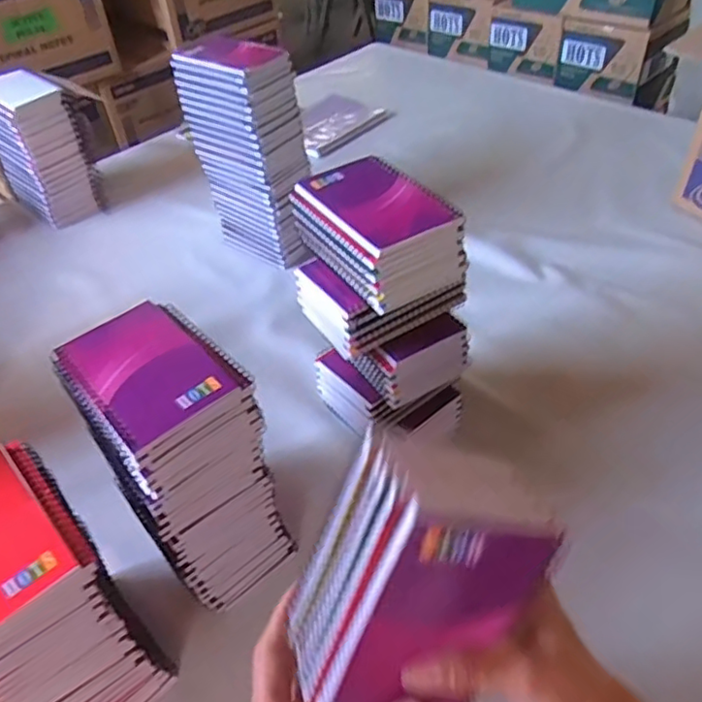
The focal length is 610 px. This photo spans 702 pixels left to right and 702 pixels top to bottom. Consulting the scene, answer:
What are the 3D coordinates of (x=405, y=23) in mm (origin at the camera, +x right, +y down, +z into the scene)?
(182, -1088, 2012)

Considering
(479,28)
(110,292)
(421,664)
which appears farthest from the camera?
(479,28)

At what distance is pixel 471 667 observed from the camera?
0.297 m

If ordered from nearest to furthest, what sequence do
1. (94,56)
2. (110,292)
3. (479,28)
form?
(110,292) → (94,56) → (479,28)

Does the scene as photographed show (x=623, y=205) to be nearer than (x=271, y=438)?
No

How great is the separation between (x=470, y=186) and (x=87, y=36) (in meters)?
1.050

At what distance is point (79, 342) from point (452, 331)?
0.311m

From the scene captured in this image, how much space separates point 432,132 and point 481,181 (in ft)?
0.639

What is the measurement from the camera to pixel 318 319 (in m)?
0.551

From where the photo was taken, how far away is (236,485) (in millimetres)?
466

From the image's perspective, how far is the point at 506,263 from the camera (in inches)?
33.61

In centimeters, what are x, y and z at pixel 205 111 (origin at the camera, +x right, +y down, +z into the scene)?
(-18.7, -30.8, 77.6)

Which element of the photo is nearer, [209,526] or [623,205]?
[209,526]

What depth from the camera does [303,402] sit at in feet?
2.337

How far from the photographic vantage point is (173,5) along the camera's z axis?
1576mm

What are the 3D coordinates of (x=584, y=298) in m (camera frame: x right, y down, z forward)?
(0.315, -0.071, 0.816)

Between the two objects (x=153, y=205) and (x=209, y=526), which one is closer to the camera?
(x=209, y=526)

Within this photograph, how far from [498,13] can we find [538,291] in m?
1.307

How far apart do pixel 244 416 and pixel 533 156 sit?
900mm

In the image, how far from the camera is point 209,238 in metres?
0.952

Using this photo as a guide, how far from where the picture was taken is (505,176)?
1137mm

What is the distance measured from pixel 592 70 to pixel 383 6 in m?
0.741

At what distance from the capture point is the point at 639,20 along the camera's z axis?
5.031ft
